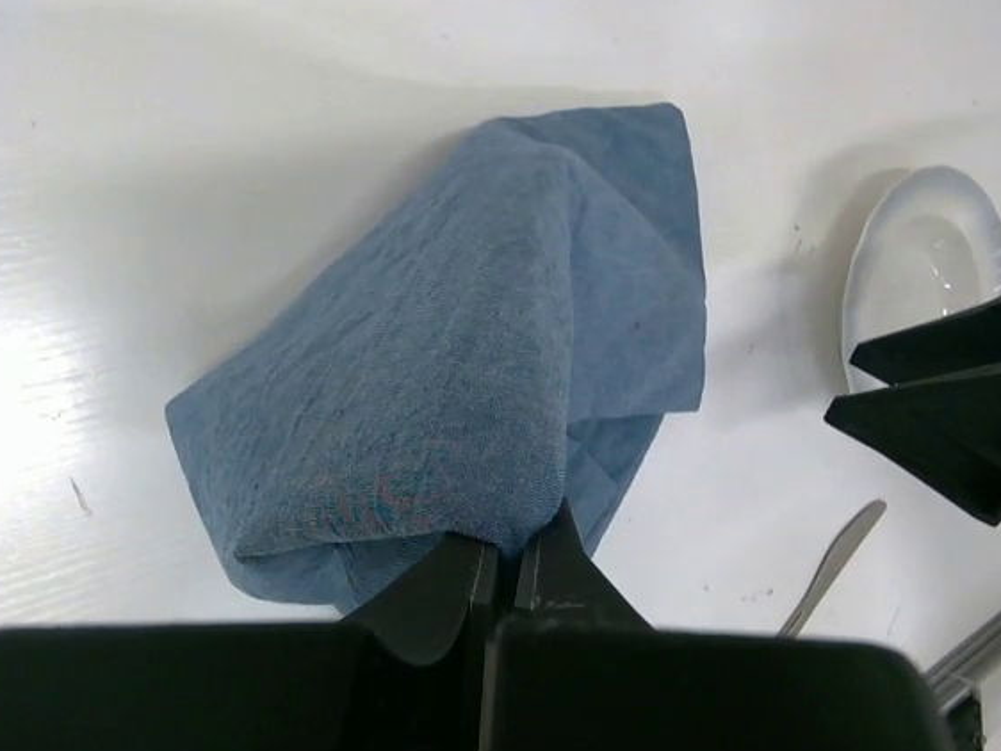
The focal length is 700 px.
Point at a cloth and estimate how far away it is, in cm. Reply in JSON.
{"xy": [483, 367], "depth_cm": 15.9}
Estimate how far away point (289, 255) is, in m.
0.301
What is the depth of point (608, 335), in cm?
34.3
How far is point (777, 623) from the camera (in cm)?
51.1
